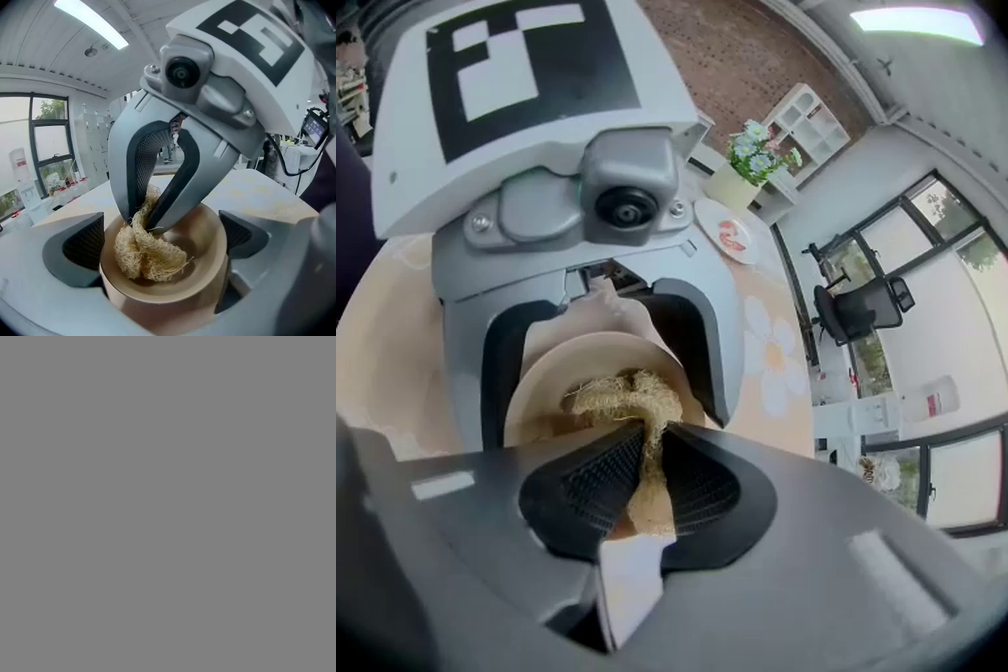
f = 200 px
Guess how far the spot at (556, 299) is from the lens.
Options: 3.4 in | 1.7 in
3.4 in
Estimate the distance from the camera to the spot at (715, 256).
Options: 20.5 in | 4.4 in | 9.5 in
4.4 in
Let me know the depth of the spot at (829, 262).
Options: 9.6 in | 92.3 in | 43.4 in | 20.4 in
92.3 in
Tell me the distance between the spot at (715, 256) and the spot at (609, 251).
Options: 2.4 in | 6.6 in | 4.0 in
2.4 in
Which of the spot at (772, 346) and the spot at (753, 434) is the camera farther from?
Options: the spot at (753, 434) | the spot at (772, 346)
the spot at (772, 346)
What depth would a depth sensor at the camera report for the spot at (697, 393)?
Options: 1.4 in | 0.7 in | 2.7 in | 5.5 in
5.5 in
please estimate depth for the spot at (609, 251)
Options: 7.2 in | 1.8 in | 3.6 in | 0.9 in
3.6 in
